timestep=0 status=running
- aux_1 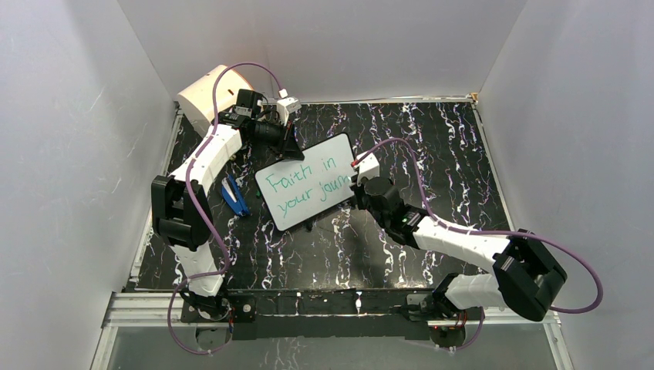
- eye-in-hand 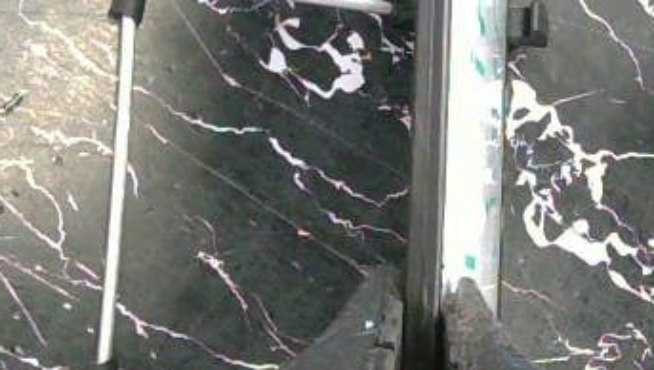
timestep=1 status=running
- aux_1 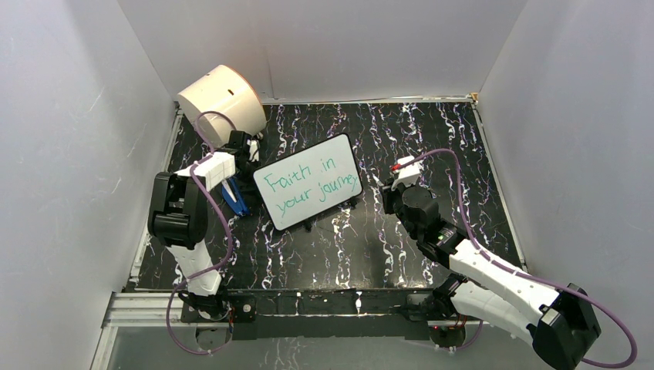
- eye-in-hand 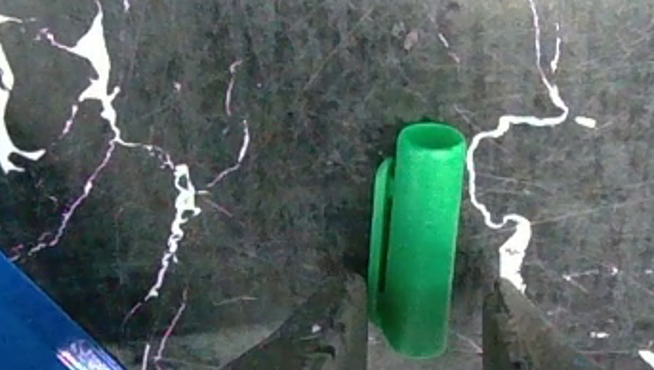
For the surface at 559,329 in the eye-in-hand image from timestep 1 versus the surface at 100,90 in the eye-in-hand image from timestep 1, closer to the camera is the surface at 100,90 in the eye-in-hand image from timestep 1.
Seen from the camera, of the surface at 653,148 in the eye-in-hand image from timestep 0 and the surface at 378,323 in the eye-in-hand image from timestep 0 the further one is the surface at 653,148 in the eye-in-hand image from timestep 0.
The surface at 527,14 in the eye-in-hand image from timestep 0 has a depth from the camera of thirty-five centimetres.
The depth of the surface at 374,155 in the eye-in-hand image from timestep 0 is thirty-three centimetres.
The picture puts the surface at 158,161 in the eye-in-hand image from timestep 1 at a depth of thirteen centimetres.
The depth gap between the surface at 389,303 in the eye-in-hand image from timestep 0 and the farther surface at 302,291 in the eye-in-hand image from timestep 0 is twenty centimetres.
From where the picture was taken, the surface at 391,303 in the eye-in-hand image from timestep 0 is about twelve centimetres away.
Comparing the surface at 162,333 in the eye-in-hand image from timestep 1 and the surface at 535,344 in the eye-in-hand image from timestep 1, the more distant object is the surface at 162,333 in the eye-in-hand image from timestep 1.
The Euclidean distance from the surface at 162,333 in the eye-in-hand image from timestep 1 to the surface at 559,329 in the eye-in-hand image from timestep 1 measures eight centimetres.
